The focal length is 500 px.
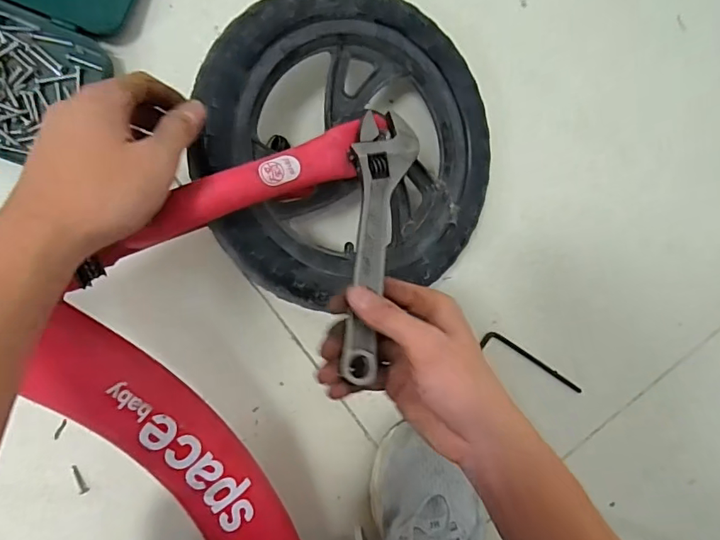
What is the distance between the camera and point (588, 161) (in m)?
0.504

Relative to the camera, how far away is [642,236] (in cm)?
52.1

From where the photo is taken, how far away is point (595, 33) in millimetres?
500

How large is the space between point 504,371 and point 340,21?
35.5cm

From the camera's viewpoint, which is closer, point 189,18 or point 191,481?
point 191,481

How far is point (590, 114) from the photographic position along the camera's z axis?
0.499m

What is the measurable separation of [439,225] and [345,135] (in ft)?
0.442

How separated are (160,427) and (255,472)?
8.8cm

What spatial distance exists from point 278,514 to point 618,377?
372mm

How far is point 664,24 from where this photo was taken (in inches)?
20.24

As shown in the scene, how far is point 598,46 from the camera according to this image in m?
0.499

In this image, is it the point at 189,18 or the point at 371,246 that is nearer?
the point at 371,246

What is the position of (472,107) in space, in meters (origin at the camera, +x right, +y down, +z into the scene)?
(0.100, -0.144, 0.441)

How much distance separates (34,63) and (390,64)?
0.306m

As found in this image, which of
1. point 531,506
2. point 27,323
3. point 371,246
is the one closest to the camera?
point 27,323

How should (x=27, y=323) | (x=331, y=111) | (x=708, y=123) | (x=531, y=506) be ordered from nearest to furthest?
(x=27, y=323), (x=531, y=506), (x=331, y=111), (x=708, y=123)

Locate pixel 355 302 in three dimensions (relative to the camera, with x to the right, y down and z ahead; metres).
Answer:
(-0.003, 0.020, 0.307)

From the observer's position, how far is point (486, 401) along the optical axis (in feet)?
0.924

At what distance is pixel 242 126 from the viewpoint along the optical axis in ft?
1.227

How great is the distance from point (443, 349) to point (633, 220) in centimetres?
34.9

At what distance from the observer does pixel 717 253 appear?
547 millimetres

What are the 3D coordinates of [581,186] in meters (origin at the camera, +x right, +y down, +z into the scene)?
(0.226, -0.085, 0.506)

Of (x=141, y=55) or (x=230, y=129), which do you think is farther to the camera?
(x=141, y=55)
